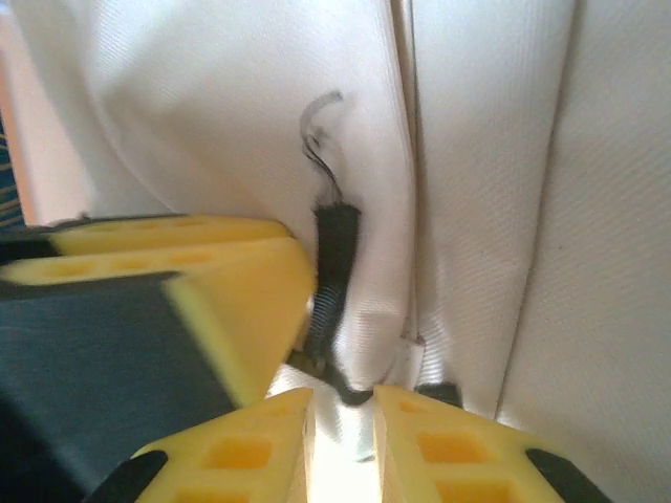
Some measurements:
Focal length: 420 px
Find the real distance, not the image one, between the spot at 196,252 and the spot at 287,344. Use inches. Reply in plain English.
Straight-line distance, the spot at 196,252 to the spot at 287,344: 1.2 inches.
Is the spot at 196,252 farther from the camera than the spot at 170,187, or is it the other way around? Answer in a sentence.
Looking at the spot at 196,252 and the spot at 170,187, the one further back is the spot at 170,187.
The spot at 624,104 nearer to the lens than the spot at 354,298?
Yes
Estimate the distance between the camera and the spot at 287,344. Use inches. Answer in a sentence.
The spot at 287,344 appears at a camera distance of 3.8 inches.
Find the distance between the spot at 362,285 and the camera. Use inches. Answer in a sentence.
From the lens, the spot at 362,285 is about 4.0 inches away.
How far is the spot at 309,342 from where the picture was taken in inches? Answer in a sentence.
The camera sees the spot at 309,342 at a depth of 4.5 inches.
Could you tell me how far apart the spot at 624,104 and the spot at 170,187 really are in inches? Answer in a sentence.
distance from the spot at 624,104 to the spot at 170,187 is roughly 5.0 inches
